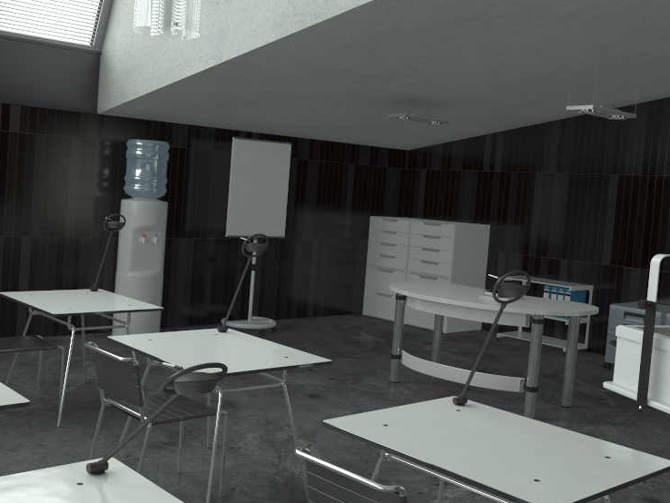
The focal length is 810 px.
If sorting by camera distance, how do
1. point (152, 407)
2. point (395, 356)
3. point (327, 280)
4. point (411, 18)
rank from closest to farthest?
1. point (152, 407)
2. point (411, 18)
3. point (395, 356)
4. point (327, 280)

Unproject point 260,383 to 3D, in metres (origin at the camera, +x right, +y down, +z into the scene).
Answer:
(-0.55, 0.96, 5.90)

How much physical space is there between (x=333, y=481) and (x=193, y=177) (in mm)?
5867

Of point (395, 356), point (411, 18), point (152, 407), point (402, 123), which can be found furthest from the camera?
point (402, 123)

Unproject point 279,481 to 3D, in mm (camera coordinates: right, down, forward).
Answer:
(-275, 1128, 3990)

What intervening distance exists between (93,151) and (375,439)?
17.3ft

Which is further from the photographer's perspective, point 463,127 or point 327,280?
point 327,280

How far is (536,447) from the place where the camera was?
262 cm

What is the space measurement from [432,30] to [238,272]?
12.9ft

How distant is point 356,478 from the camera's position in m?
2.13

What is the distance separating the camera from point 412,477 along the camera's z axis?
418 cm

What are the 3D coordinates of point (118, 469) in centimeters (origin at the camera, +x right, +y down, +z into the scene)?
(-58, 58, 217)

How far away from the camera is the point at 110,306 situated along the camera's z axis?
4.85 metres

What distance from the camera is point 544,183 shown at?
8.35 meters

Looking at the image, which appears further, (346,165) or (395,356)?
(346,165)

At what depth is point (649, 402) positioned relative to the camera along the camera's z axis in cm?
327

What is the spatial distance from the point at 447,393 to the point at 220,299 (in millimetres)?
3044

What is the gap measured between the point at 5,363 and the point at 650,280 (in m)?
4.66

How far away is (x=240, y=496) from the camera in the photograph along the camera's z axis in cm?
378

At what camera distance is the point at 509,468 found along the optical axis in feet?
7.85

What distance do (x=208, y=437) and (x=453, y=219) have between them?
215 inches

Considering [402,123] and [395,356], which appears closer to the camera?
[395,356]

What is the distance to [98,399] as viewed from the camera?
5191 millimetres
